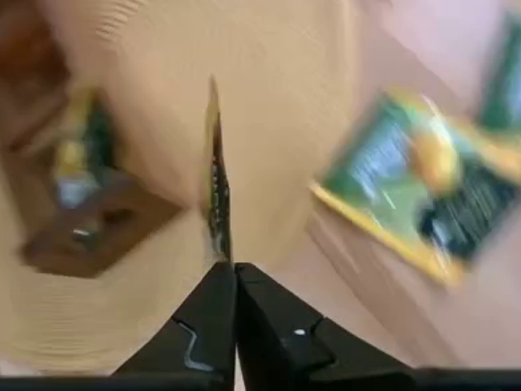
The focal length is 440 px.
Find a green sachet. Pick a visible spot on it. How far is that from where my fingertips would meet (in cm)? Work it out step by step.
Where the fingertips would meet: at (243, 288), depth ≈ 10.9 cm
Green sachet: at (426, 185), depth ≈ 19.8 cm
Ahead = object depth - fingertip depth = 19.8 - 10.9 = 8.9 cm
Right of the fingertips ≈ 9.3 cm
Down from the fingertips ≈ -3.2 cm
Distance = sqrt(ahead^2 + right^2 + down^2) = sqrt(8.9^2 + 9.3^2 + (-3.2)^2) = 13.3 cm
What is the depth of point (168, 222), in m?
0.251
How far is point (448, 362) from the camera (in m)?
0.183
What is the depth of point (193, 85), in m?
0.265
